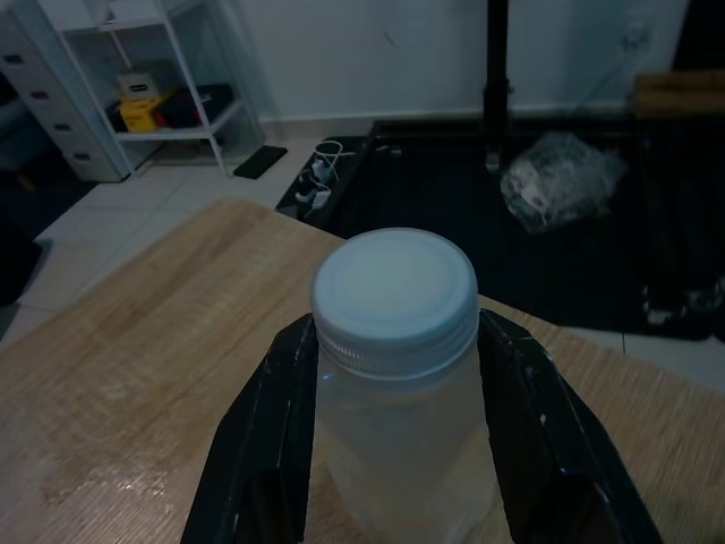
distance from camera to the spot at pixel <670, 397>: 204 millimeters
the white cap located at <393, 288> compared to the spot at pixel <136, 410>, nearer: the white cap located at <393, 288>
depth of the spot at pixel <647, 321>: 971 millimeters
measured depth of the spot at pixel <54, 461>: 252 millimeters
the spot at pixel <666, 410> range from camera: 201 millimeters
